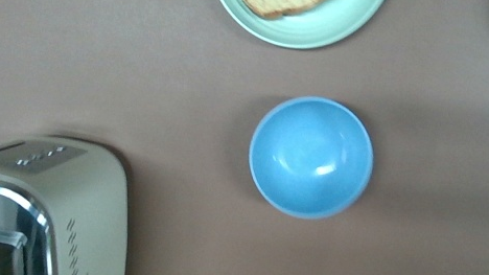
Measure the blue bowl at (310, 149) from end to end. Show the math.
True size ~ 13.6 cm
Edge pixels: (250, 157), (372, 157)
Size in pixels = 372 - 250 = 122 px
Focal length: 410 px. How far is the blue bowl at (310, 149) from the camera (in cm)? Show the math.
Depth = focal length * true size / size in pixels = 410 * 13.6 / 122 = 45.7 cm
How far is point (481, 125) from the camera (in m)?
0.48
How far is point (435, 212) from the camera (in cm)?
51.2
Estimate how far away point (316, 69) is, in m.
0.47
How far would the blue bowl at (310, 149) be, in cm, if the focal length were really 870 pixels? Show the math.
Depth = focal length * true size / size in pixels = 870 * 13.6 / 122 = 97.0 cm
